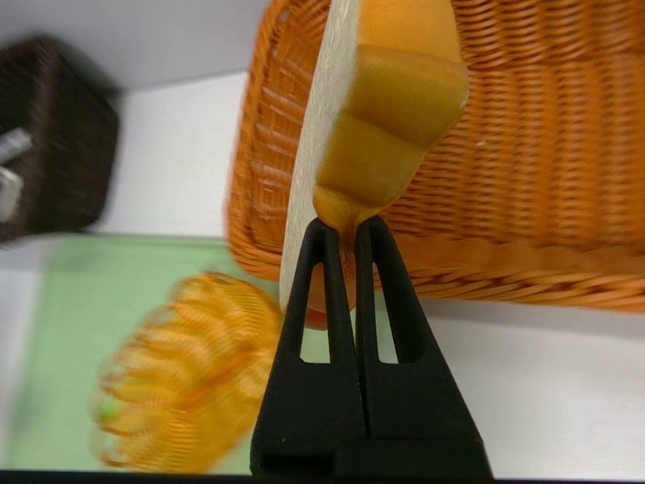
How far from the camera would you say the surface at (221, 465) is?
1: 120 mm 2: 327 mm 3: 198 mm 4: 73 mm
2
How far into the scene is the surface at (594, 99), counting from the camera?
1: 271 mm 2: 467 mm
1
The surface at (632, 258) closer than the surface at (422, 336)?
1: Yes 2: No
2
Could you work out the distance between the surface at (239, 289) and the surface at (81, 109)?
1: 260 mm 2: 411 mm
1
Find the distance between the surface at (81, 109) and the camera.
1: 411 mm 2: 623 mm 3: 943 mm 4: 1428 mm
1
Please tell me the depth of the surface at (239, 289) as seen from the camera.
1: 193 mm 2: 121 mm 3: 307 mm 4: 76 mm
3
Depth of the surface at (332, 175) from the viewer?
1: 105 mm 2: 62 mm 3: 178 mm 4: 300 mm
1
